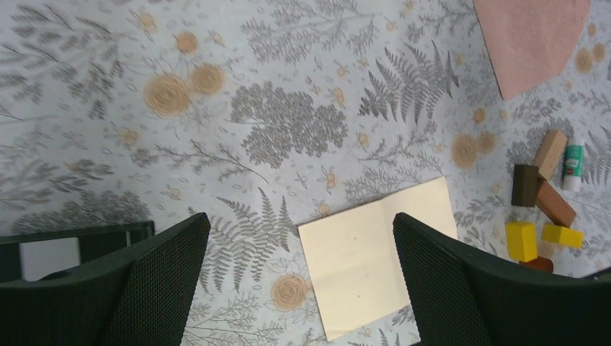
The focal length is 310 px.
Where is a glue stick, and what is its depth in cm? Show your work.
Position in the image: (573, 156)
Edges: (571, 190), (576, 138)
Size in pixels = √((576 - 571)² + (190 - 138)²) = 52 px
True size ≈ 7.9 cm
Distance = focal length × true size / size in pixels = 310 × 7.9 / 52 = 47.1 cm
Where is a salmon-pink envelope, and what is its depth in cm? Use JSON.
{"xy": [531, 29], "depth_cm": 44.6}
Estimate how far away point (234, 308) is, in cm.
32.1
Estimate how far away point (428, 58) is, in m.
0.390
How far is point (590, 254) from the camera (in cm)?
50.6
